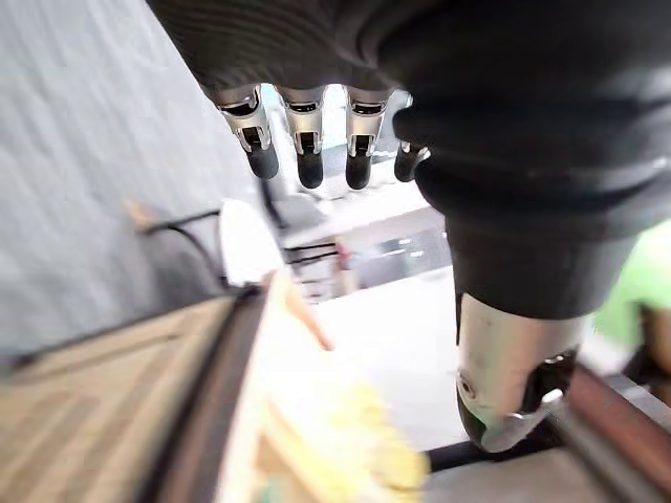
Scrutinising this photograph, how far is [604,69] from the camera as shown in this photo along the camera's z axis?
4.5 centimetres

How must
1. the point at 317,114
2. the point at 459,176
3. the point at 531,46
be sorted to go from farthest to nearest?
the point at 317,114
the point at 459,176
the point at 531,46

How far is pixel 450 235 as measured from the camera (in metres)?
0.09

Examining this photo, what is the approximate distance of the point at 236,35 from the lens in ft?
0.25

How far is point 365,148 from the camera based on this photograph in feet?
0.54

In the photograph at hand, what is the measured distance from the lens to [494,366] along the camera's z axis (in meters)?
0.11

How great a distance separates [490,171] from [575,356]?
2.86 inches

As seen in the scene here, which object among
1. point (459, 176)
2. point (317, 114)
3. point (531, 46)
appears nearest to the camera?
point (531, 46)

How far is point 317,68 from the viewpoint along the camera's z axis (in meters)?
0.09

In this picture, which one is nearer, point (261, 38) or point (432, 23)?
point (432, 23)

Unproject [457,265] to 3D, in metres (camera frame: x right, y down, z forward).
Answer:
(0.033, 0.001, 0.094)

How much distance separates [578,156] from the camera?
0.176 ft

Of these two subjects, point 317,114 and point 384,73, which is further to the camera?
point 317,114

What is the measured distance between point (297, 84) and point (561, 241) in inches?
3.21

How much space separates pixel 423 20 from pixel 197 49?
62 mm

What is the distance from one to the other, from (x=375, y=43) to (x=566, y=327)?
0.280ft

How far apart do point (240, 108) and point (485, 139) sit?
0.322 feet

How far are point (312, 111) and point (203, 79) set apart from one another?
0.06m

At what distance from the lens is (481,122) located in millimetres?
57

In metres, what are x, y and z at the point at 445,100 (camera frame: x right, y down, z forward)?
(0.019, -0.031, 0.060)

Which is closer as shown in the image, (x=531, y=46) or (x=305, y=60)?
(x=531, y=46)

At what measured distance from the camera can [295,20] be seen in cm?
7.0

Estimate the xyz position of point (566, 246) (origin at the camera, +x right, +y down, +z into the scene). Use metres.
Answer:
(0.048, -0.003, 0.069)
